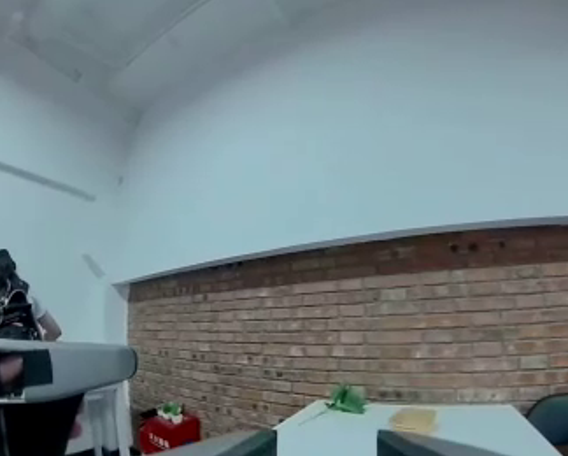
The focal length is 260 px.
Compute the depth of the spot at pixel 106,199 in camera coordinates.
7.0 ft.

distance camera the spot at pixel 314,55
4.9 ft.

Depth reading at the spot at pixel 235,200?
4.6 ft.

